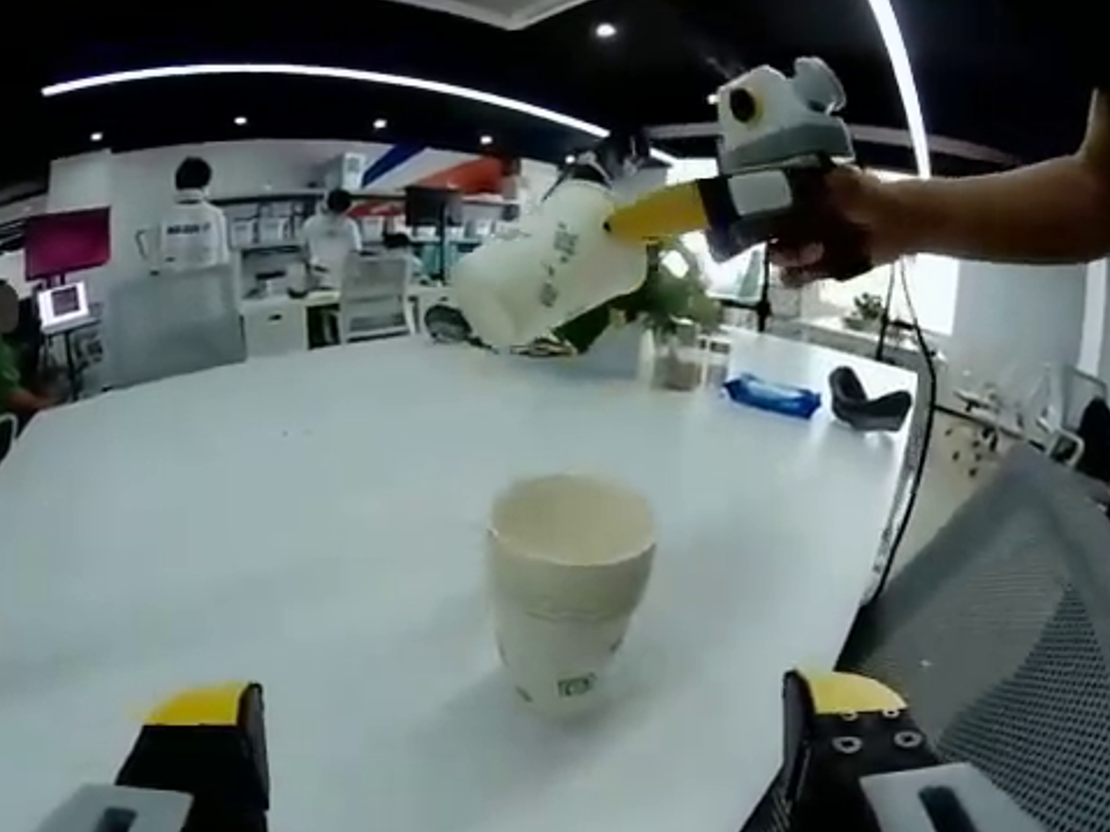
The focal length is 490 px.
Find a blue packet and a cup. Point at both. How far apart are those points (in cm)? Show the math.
Blue packet: pixel (745, 388), depth ~ 78.7 cm
Cup: pixel (568, 536), depth ~ 21.4 cm
Offset across the image ~ 39.9 cm
Depth offset = 78.7 - 21.4 = 57.3 cm
Distance = sqrt(offset across the image**2 + depth offset**2) = sqrt(39.9**2 + 57.3**2) = 69.8 cm
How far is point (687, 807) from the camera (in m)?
0.171
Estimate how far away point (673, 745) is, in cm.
20.7
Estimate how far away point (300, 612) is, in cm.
28.8
